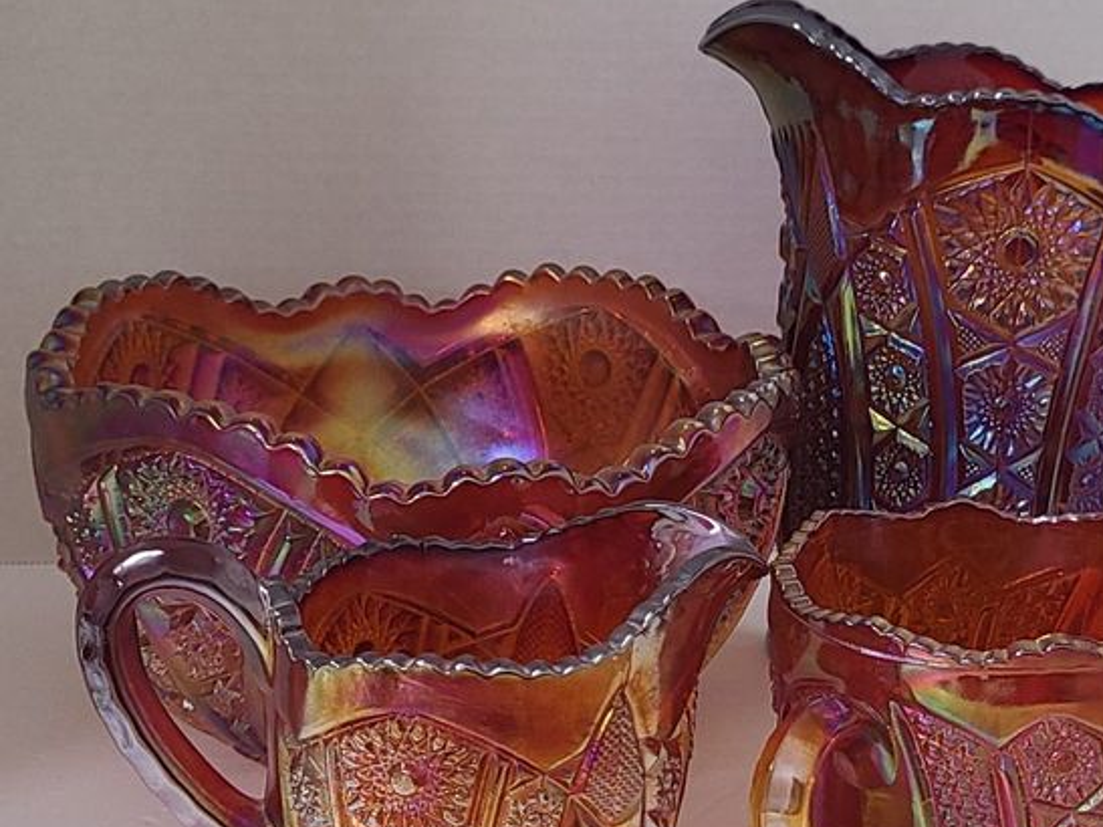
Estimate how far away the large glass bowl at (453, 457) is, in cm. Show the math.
Edges: (33, 486), (787, 477)
Real size ≈ 22.5 cm
Apparent size = sqrt((787 - 33)^2 + (486 - 477)^2) = 754 px
Focal length ≈ 2320 px
Depth = focal length * real size / apparent size = 2320 * 22.5 / 754 = 69.2 cm
